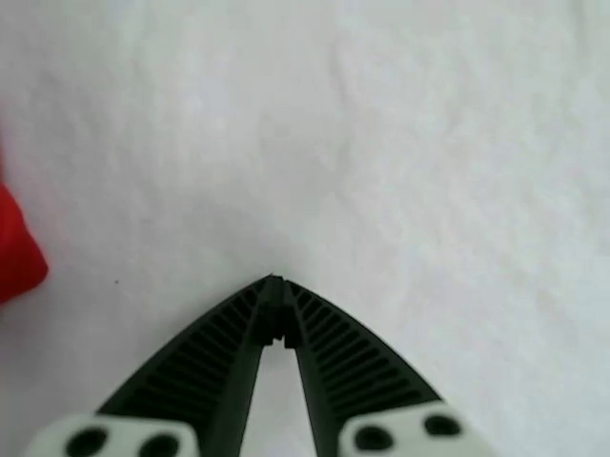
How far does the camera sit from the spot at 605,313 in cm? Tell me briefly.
Estimated at 12.2 cm.
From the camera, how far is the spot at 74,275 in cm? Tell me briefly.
13.2 cm, roughly.
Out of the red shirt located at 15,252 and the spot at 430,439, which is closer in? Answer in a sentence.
The spot at 430,439 is nearer.
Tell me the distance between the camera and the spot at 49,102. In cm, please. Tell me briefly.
Around 12.5 cm.
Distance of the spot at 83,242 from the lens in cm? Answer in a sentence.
The depth is 13.0 cm.
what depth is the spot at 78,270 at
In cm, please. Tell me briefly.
Approximately 13.2 cm.
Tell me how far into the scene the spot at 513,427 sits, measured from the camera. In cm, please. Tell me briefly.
Maybe 12.9 cm.
